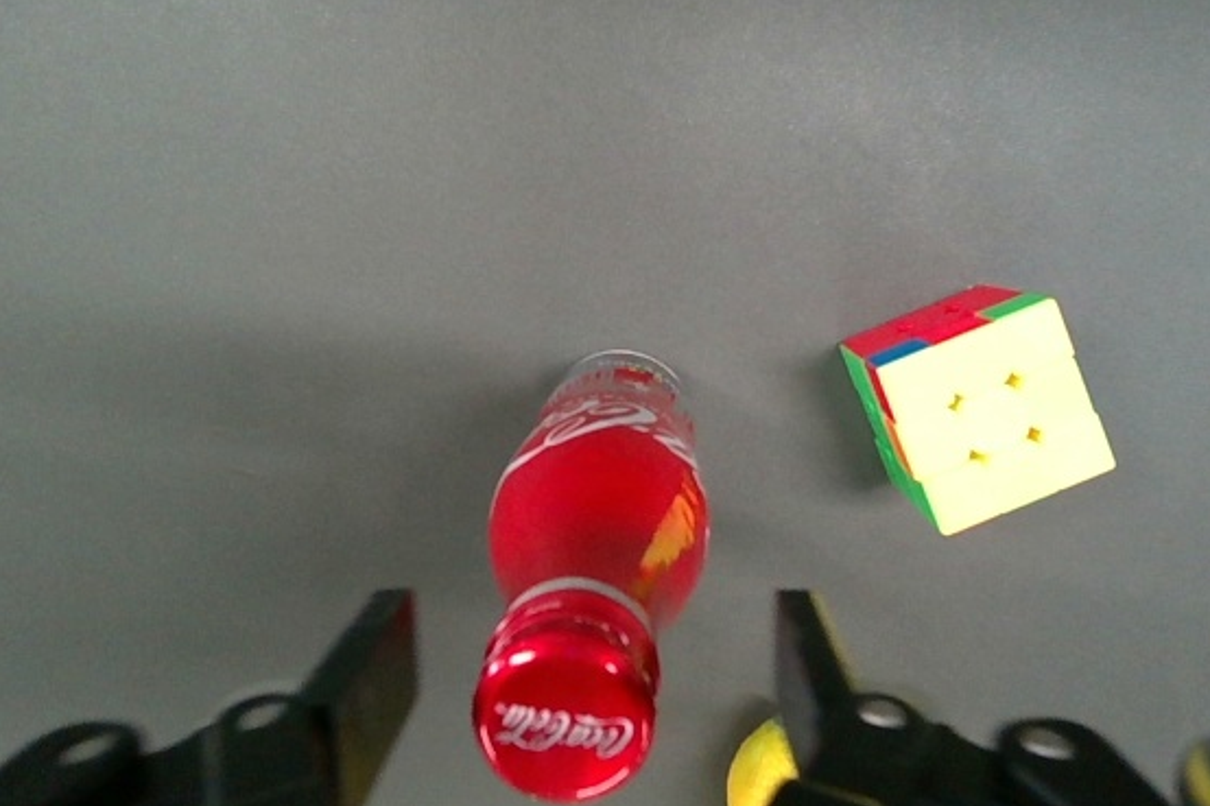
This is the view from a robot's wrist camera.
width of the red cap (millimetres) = 26
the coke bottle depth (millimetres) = 165
